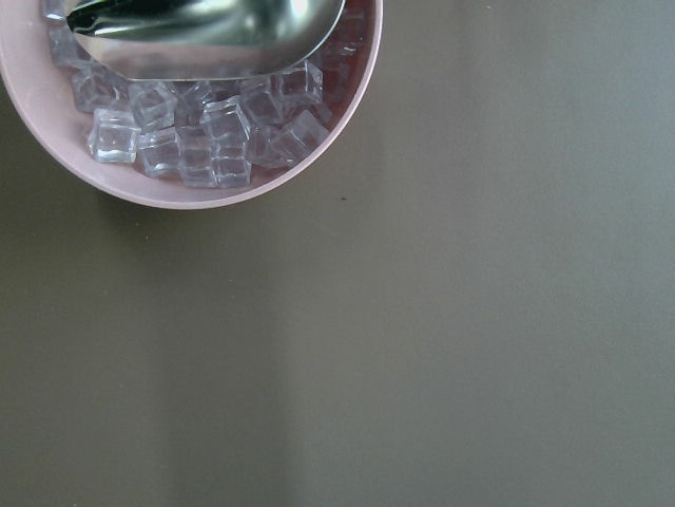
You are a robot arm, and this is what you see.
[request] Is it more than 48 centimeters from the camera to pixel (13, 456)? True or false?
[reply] False
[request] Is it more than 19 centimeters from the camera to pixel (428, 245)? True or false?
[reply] True
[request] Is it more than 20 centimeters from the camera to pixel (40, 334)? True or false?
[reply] True
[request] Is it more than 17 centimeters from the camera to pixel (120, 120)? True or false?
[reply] True
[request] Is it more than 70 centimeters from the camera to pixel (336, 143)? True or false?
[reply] False
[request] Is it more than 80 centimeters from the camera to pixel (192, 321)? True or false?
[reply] False
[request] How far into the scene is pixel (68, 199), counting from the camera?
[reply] 34.7 centimeters
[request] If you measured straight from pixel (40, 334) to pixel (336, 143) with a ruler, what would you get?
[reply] 25.3 centimeters
